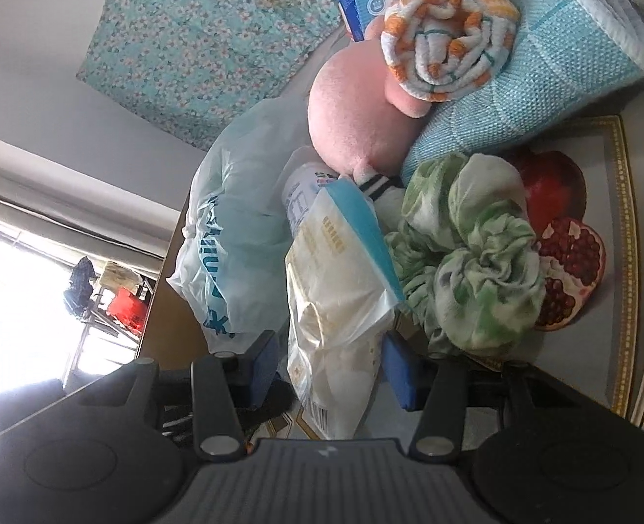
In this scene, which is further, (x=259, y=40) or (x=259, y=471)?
(x=259, y=40)

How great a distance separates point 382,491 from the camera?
1.86 inches

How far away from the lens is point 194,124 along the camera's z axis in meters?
2.17

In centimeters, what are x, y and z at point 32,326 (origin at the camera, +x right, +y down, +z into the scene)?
(-257.7, 57.7, 244.2)

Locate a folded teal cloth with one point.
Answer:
(518,91)

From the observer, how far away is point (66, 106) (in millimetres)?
1737

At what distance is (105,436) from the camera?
2.14 inches

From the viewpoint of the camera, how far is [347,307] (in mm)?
130

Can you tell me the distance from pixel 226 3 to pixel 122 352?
9.638 ft

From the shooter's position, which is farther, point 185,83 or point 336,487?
point 185,83

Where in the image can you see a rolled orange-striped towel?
(448, 48)

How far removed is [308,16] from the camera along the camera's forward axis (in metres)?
1.62

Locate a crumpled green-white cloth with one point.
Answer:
[473,257]

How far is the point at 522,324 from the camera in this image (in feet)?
0.33

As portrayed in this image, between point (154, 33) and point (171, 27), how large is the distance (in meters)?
0.12

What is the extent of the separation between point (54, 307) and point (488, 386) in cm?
359.9

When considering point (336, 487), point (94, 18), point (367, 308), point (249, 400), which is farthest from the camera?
point (94, 18)

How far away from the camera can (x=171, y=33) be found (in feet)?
5.46

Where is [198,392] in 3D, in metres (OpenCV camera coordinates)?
(-0.028, 0.029, 0.075)

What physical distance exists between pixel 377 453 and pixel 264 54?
84.44 inches
